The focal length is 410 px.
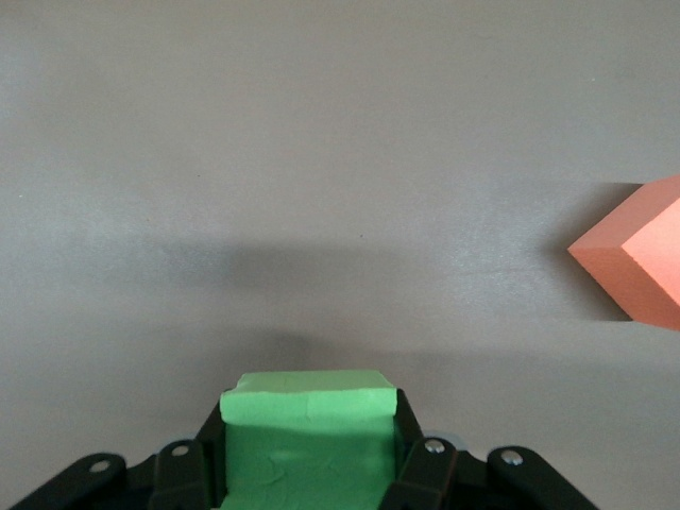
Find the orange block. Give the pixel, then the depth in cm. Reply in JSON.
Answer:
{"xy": [639, 250], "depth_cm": 19.4}

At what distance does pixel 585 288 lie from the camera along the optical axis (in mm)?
252

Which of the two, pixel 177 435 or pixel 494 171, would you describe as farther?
pixel 177 435

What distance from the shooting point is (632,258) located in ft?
0.638

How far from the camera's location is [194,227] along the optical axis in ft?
0.921

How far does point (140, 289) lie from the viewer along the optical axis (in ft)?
0.934

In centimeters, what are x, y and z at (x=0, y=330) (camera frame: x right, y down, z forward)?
(-24.9, 5.4, 29.6)

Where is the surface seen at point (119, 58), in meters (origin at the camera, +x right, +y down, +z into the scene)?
(-0.158, -0.140, 0.288)

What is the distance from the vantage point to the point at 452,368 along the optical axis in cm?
26.1

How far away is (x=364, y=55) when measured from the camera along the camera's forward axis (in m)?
0.268

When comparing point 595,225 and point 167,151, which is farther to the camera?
point 167,151

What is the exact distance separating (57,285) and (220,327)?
0.125 m

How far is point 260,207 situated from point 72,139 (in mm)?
148

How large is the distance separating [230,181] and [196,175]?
0.97 inches

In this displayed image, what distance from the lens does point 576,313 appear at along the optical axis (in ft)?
0.829

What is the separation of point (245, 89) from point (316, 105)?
5.0 centimetres

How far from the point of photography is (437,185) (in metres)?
0.263
